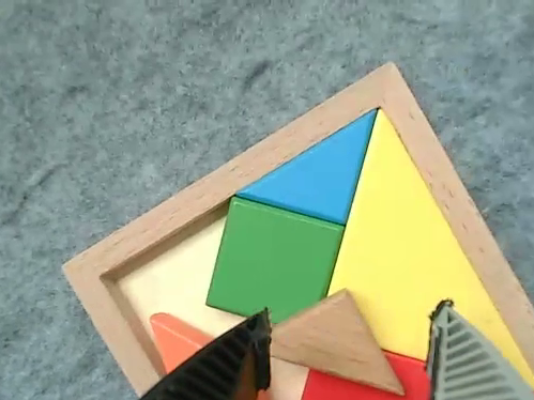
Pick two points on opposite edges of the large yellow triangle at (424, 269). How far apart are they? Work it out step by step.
Physical size ≈ 3.4 cm
Opposite edges: (359, 307), (461, 249)
Size in the image = √((461 - 359)² + (307 - 249)²) = 117 px
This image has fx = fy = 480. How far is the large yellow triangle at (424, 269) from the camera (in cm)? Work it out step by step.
Distance = focal length × physical size / size in the image = 480 × 3.4 / 117 = 13.9 cm
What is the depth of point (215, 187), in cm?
14.8
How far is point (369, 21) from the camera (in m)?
0.15
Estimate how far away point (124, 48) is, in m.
0.16
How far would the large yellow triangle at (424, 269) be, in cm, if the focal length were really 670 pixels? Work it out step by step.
Distance = focal length × physical size / size in the image = 670 × 3.4 / 117 = 19.5 cm
